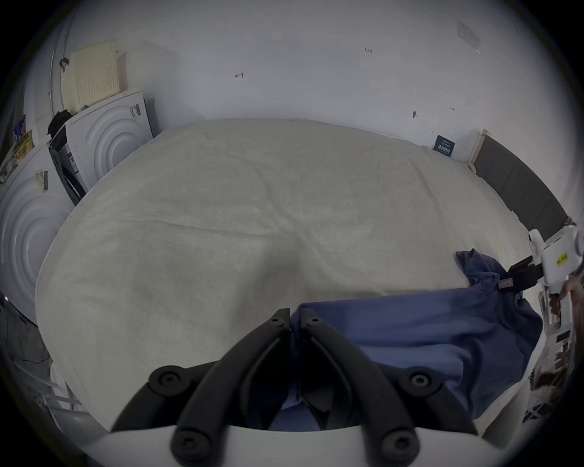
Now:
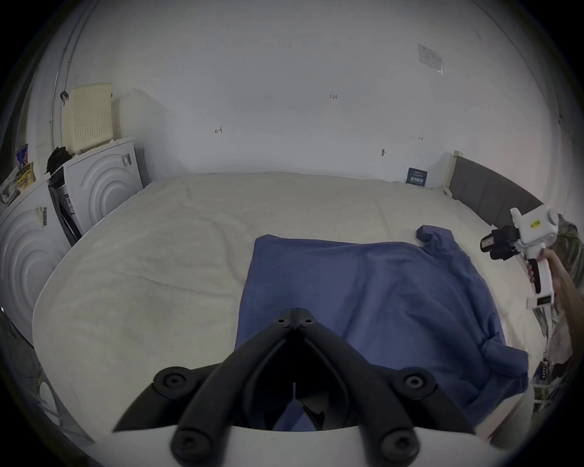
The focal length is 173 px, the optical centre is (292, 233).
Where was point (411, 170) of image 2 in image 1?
[439, 137]
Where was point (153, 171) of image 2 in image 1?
[164, 121]
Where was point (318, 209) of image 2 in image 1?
[356, 156]
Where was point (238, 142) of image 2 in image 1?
[261, 87]
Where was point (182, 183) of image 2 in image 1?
[198, 128]
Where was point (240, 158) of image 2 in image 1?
[262, 104]
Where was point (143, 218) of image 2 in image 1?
[156, 162]
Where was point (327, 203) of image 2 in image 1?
[364, 152]
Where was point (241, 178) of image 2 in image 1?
[265, 122]
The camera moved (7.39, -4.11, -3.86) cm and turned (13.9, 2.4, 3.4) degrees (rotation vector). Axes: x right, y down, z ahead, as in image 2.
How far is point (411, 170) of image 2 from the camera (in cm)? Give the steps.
Same point in image 1: (439, 137)
Lens distortion: too large to triangulate
Estimated depth ≈ 92.3 cm
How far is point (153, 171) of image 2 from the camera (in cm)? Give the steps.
Same point in image 1: (164, 121)
Lens distortion: too large to triangulate
Estimated depth ≈ 93.3 cm
